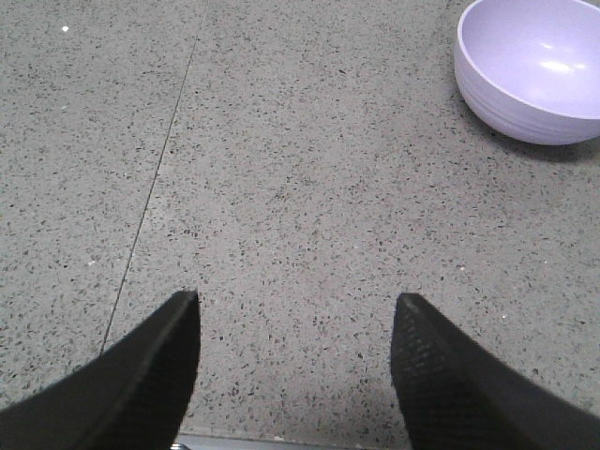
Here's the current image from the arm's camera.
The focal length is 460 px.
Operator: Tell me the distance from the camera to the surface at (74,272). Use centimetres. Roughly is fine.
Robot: 27
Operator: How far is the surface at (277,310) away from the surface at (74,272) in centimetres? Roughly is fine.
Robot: 12
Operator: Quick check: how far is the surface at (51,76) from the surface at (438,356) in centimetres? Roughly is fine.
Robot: 37
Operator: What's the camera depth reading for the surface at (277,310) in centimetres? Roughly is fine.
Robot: 27
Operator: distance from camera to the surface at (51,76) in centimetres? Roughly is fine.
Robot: 36
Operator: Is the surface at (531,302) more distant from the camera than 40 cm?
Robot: no
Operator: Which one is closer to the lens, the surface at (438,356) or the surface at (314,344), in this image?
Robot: surface at (438,356)
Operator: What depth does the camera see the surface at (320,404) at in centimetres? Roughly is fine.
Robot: 24
